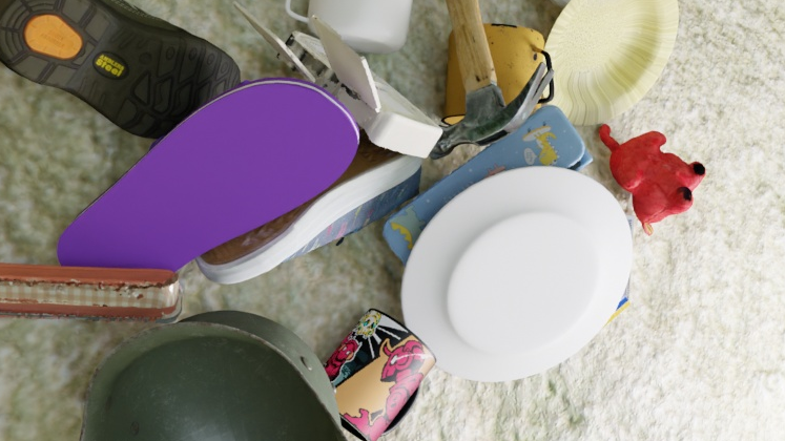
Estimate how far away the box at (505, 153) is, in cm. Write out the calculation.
Opposite edges: (391, 250), (575, 128)
Physical span parallel to the image plane ≈ 21.6 cm
Apparent span = √((575 − 391)² + (250 − 128)²) = 221 px
Focal length ≈ 960 px
Distance from the camera = focal length × physical span / apparent span = 960 × 21.6 / 221 = 93.8 cm
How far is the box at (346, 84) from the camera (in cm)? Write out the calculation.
Opposite edges: (237, 3), (404, 154)
Physical span parallel to the image plane ≈ 19.2 cm
Apparent span = √((404 − 237)² + (154 − 3)²) = 225 px
Distance from the camera = focal length × physical span / apparent span = 960 × 19.2 / 225 = 81.9 cm
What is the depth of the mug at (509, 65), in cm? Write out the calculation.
Opposite edges: (446, 55), (546, 55)
Physical span parallel to the image plane ≈ 9.9 cm
Apparent span = 546 − 446 = 100 px
Distance from the camera = focal length × physical span / apparent span = 960 × 9.9 / 100 = 95.0 cm
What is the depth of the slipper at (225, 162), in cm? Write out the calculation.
Opposite edges: (58, 259), (345, 108)
Physical span parallel to the image plane ≈ 27.1 cm
Apparent span = √((345 − 58)² + (259 − 108)²) = 324 px
Distance from the camera = focal length × physical span / apparent span = 960 × 27.1 / 324 = 80.3 cm
